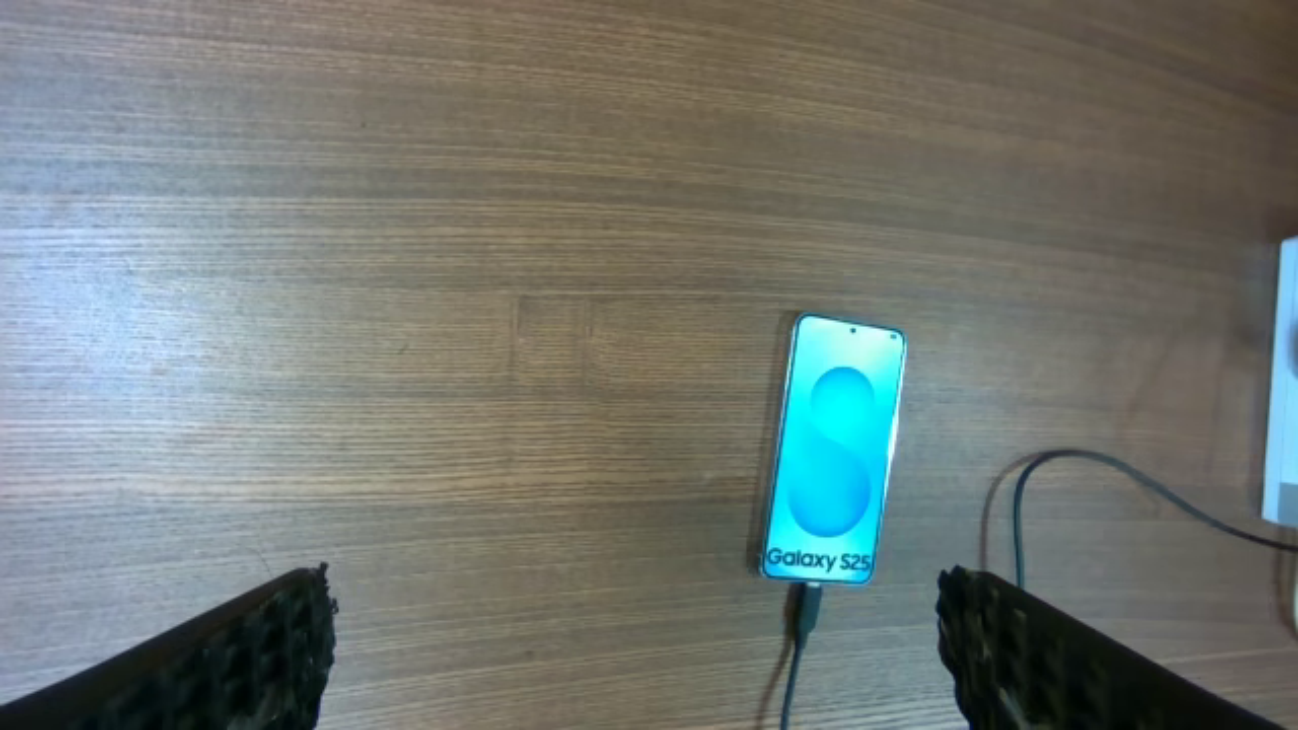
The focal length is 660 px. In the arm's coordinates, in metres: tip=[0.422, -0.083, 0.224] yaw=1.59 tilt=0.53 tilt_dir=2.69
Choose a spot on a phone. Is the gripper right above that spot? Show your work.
Phone: pixel (836, 439)
Where the gripper would land: (522, 436)
Offset right in the image ≈ 0.171 m
Offset up in the image ≈ -0.003 m
Image right, in the arm's axes = (cos(yaw), sin(yaw)) = (cos(1.59), sin(1.59)) = (-0.019, 1.000)
Image up, in the arm's axes = (-sin(yaw), cos(yaw)) = (-1.000, -0.019)
Move = offset right × image right + offset up × image up = 0.171 × (-0.019, 1.000) + (-0.003) × (-1.000, -0.019) = (0.000, 0.171) m
Target = tip + move = (0.422, -0.083) + (0.000, 0.171) = (0.422, 0.088) m
Length of the move = √(0.000² + 0.171²) = 0.171 m
Lined up (within 0.02 m)? 0.171 ≥ 0.02, so no
